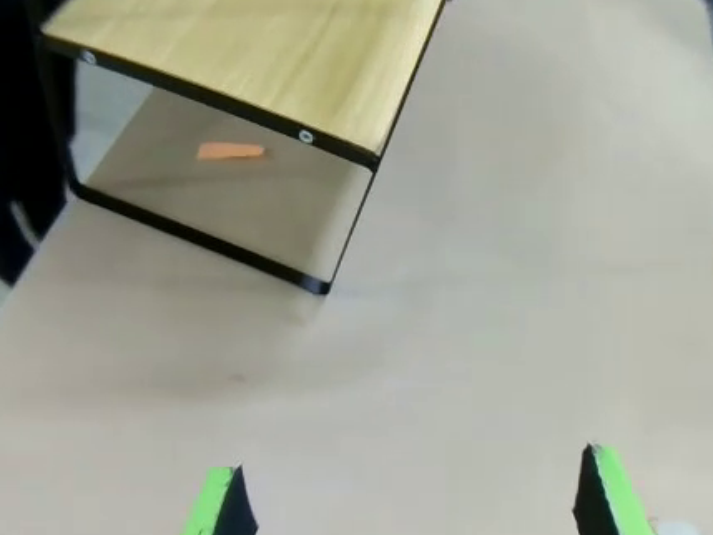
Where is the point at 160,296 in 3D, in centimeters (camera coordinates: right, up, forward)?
(-13.6, -1.9, 40.0)

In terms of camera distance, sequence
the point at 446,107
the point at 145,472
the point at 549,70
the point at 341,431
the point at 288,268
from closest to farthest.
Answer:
the point at 145,472 → the point at 341,431 → the point at 288,268 → the point at 446,107 → the point at 549,70

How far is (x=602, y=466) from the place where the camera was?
12.2cm

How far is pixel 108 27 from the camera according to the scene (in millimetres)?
292

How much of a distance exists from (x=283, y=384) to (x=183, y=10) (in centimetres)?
24.2

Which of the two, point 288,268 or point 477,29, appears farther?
point 477,29

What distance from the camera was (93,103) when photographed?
4.571 ft

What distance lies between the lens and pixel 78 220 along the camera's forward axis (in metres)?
0.413

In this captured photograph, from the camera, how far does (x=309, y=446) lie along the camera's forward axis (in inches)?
14.71

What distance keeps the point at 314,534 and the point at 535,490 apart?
161 mm

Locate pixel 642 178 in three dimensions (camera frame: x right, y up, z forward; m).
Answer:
(0.294, 0.096, 0.570)

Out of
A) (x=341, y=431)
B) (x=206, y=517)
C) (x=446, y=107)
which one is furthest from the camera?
(x=446, y=107)

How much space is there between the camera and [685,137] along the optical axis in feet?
2.061

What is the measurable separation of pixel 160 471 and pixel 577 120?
0.509 m

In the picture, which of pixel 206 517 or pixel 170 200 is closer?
pixel 206 517

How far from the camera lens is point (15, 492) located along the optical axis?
31.3 centimetres

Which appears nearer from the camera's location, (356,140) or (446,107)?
(356,140)

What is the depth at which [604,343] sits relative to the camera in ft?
1.523

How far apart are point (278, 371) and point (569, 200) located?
0.312 meters

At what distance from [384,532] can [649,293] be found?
12.74 inches

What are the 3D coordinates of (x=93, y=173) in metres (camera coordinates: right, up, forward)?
(-0.203, 0.075, 0.432)

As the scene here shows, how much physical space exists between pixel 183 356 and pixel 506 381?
0.231 m

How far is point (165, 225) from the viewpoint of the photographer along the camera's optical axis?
42.3 cm
